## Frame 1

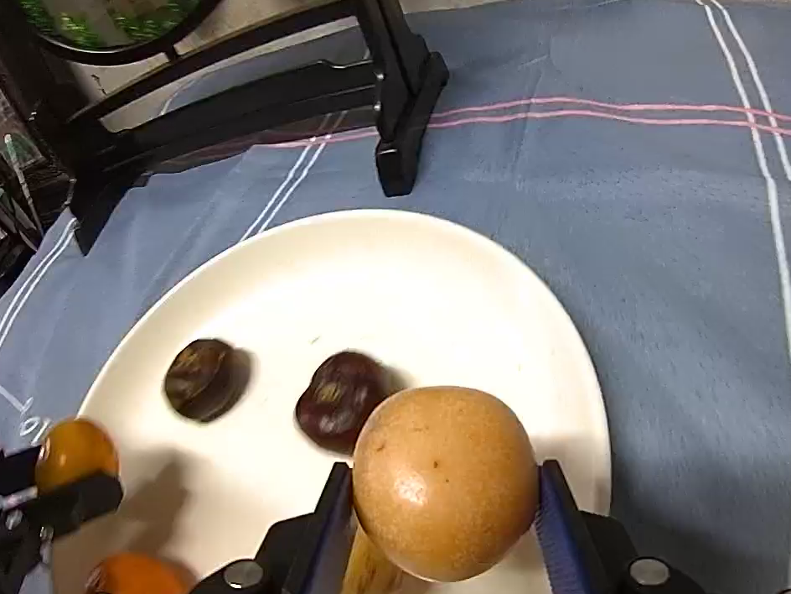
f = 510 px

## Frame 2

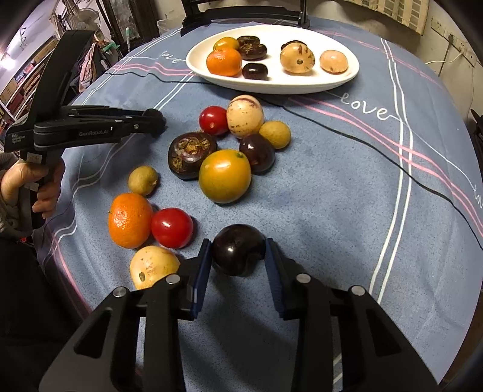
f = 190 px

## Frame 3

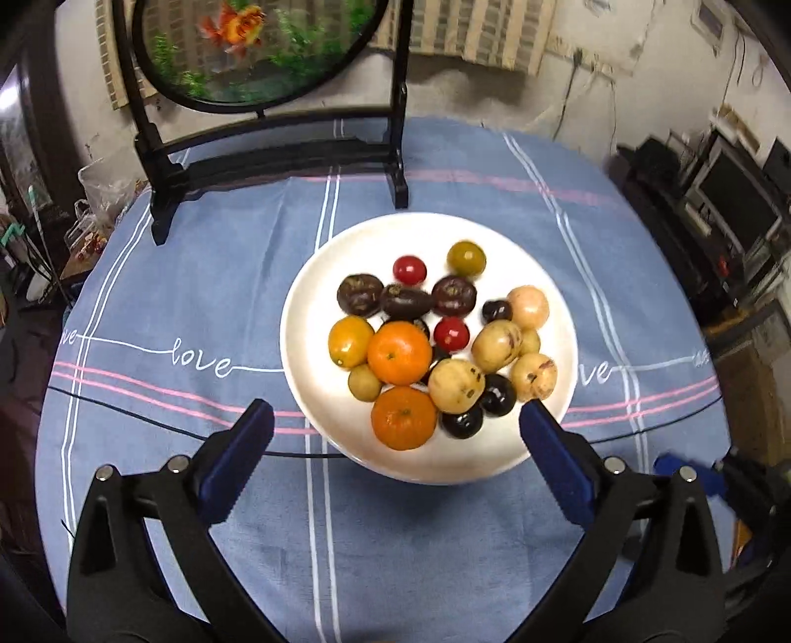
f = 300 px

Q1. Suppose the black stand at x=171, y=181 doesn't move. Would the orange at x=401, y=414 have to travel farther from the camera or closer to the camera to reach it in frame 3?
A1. farther

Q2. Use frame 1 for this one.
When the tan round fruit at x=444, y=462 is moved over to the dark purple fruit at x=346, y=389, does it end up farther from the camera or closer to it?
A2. farther

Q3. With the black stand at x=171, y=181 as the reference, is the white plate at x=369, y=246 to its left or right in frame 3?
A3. right

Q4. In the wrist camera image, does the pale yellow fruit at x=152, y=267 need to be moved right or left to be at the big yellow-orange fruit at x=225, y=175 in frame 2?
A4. right

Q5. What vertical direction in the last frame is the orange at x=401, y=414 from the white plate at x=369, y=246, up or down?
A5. down

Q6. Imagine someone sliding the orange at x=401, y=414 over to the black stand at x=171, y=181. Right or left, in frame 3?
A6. left

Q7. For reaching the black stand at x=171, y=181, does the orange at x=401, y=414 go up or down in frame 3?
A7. up

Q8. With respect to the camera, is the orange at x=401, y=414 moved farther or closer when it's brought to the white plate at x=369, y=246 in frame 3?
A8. farther

